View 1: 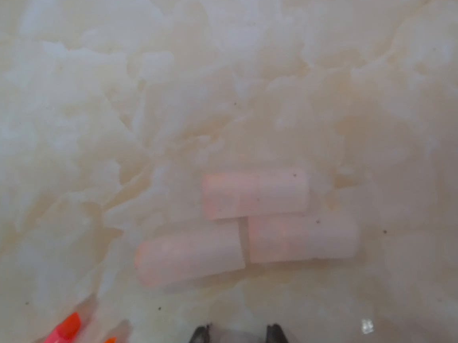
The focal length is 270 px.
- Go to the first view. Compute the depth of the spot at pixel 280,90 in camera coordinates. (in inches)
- 4.2 inches
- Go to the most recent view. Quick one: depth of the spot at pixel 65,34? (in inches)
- 4.6 inches
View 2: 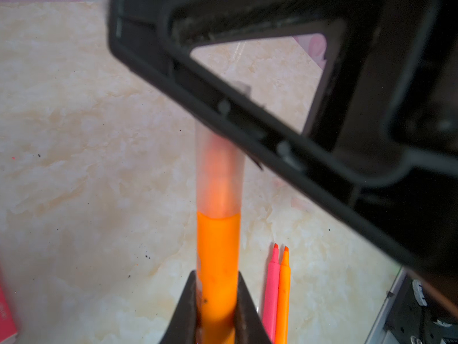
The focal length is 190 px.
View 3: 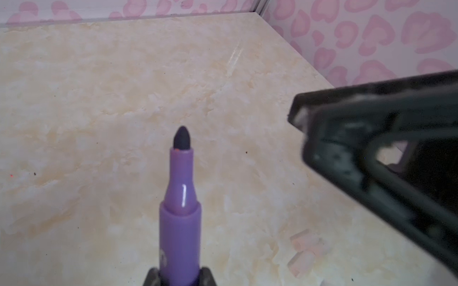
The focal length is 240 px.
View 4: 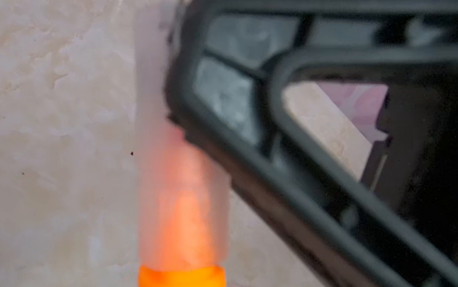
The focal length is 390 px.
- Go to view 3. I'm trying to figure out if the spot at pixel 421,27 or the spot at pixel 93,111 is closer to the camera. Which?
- the spot at pixel 93,111
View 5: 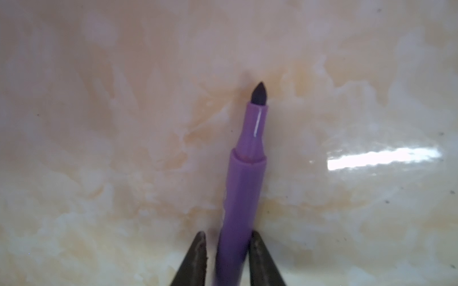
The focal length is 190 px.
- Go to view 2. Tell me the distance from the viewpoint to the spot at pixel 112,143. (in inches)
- 10.2 inches
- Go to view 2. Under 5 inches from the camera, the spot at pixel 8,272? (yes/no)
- no
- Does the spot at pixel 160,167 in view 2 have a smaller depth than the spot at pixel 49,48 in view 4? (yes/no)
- yes
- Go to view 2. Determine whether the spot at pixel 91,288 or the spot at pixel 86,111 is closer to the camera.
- the spot at pixel 91,288
